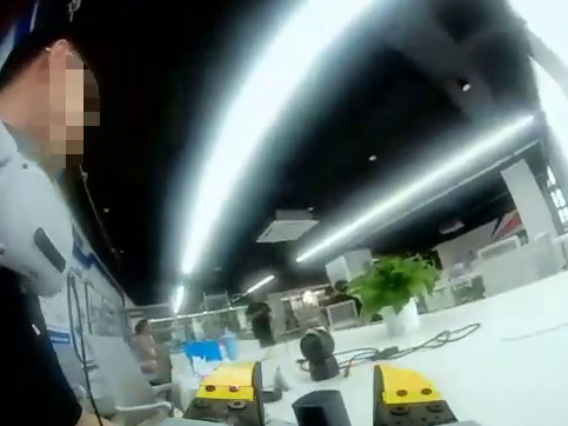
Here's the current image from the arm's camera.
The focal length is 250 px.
Q1. Please report the distance between the lens and the surface at <286, 387>.
A1. 0.52 m.

Q2. What's the additional depth of the surface at <327, 165> compared with the surface at <393, 393>?
A2. 2.96 m.

Q3. The surface at <485, 266> vs the surface at <113, 257>: is the first one nearer the camera? (yes/no)
A3. Yes.

Q4. For my depth test, please say which of the surface at <436, 52> and the surface at <463, 132> is the farther object.
A4. The surface at <463, 132>.

Q5. Determine the distance from the surface at <113, 257> to the surface at <286, 387>.
A5. 4.54 m.

